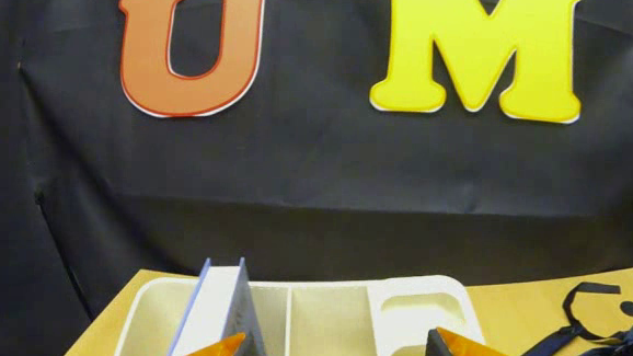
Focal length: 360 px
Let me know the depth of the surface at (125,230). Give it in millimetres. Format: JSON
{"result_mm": 622}
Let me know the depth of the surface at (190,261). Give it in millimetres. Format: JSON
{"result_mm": 608}
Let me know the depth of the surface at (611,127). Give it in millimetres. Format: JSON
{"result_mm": 410}
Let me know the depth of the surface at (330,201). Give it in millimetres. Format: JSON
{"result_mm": 535}
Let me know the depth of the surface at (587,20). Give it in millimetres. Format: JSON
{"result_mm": 381}
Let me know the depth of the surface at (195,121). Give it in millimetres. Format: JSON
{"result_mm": 528}
